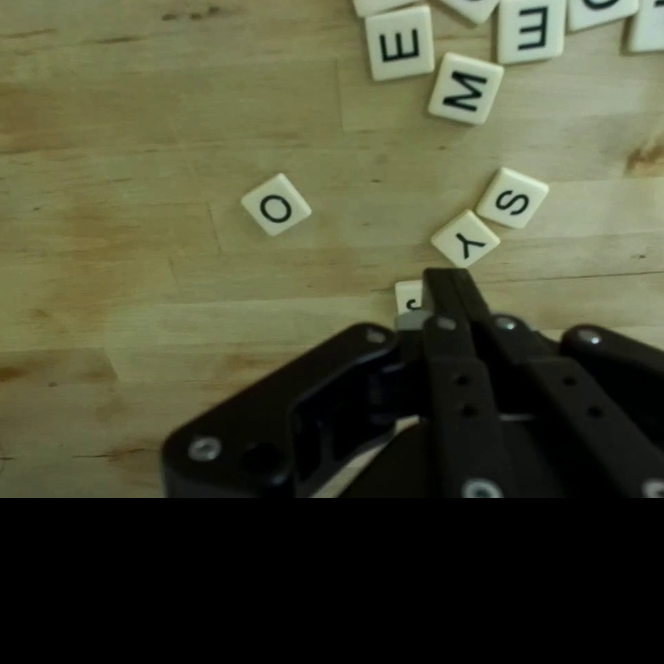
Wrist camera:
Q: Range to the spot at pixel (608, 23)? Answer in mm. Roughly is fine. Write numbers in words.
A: one hundred forty-seven millimetres
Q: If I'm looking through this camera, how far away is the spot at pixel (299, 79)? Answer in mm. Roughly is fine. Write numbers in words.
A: one hundred sixty-one millimetres
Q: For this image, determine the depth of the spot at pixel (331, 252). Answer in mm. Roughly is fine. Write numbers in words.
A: one hundred ninety-seven millimetres
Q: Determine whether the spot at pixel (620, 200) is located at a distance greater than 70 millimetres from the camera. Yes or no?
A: yes
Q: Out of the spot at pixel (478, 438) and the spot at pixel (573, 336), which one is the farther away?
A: the spot at pixel (573, 336)
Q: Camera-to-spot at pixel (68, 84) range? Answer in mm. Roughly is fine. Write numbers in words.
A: one hundred sixty-six millimetres
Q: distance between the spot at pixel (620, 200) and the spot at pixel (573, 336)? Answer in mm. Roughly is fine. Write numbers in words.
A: eighty-four millimetres
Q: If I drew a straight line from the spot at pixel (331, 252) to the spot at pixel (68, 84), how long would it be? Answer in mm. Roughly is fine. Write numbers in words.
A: one hundred four millimetres
